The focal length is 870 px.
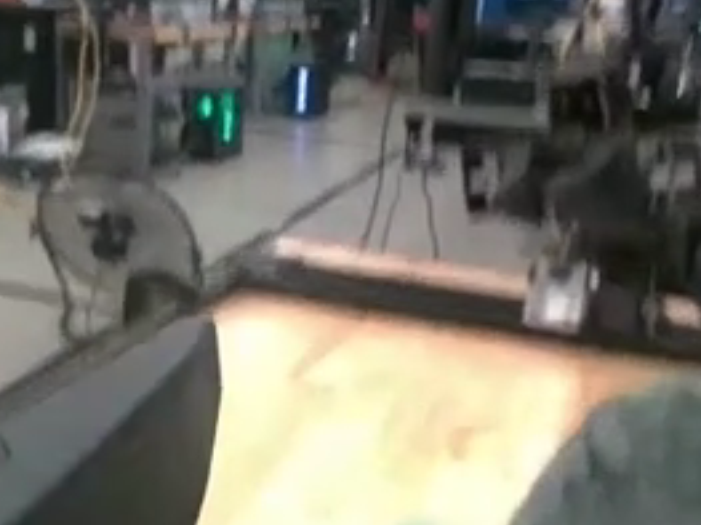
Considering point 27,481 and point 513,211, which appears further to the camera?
point 513,211

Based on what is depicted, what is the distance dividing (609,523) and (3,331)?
2.877m

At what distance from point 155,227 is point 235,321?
6.939 ft

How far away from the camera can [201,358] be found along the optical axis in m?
0.099

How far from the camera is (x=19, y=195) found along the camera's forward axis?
174.73 inches

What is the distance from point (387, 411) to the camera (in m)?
0.646

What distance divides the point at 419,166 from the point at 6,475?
1.327 metres

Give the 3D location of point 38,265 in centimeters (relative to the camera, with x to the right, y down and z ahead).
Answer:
(-124.9, 0.4, 350.8)

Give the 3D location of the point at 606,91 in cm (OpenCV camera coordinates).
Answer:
(18.2, -12.1, 60.0)

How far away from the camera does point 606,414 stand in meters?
0.283

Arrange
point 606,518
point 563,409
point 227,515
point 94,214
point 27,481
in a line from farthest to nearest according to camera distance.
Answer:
1. point 94,214
2. point 563,409
3. point 227,515
4. point 606,518
5. point 27,481

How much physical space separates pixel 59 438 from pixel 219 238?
393.0 centimetres

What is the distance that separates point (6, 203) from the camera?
431.2 centimetres

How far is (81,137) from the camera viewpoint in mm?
4989

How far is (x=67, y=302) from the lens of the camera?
3148mm

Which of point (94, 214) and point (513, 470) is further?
point (94, 214)

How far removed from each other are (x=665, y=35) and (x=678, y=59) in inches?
0.82

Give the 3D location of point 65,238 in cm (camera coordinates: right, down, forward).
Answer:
(-94.7, -8.5, 290.1)

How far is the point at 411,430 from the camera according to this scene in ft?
2.040

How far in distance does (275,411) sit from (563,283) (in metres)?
0.371

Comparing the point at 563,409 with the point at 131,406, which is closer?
the point at 131,406

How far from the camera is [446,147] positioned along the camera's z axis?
1.310 metres

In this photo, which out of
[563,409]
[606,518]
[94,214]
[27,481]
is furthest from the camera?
[94,214]
